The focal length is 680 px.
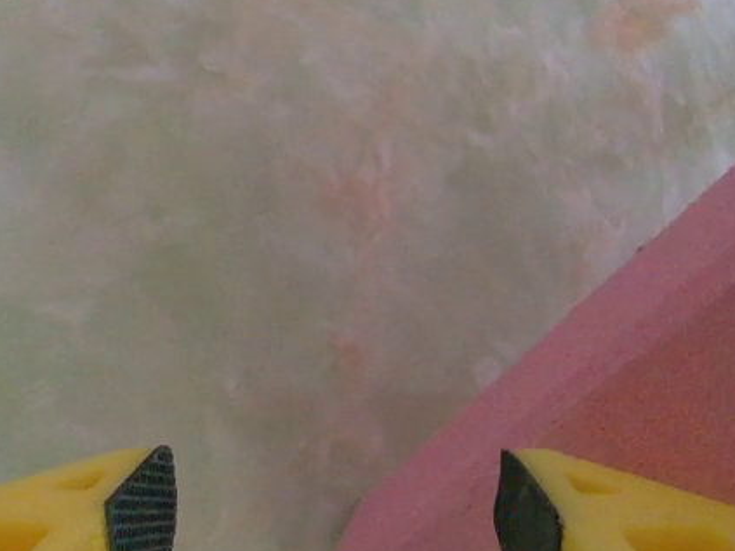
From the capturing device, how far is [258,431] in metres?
0.16

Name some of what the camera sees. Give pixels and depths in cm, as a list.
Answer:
- salmon pink panel (675,383): 10.5 cm

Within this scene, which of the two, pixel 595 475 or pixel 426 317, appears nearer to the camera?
pixel 595 475

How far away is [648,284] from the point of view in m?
0.11

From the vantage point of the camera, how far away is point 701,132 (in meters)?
0.39

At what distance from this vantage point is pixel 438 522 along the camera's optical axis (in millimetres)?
132

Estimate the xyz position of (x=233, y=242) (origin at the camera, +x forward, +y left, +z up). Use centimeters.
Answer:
(17.4, 3.4, 0.9)

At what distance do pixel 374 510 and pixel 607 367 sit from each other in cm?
7.7

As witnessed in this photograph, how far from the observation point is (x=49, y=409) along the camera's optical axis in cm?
13.5

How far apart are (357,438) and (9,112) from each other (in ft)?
0.38

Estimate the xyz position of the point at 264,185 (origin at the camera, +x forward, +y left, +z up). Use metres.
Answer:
(0.185, 0.028, 0.025)

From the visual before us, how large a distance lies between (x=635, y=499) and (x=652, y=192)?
27.9 centimetres

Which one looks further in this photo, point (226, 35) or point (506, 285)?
point (506, 285)

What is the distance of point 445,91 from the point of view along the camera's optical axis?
24.9 centimetres

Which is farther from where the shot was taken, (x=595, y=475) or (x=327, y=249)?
(x=327, y=249)

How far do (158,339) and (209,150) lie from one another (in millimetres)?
53

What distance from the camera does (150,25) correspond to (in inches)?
6.92

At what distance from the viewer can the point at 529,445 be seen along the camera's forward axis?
11.9cm
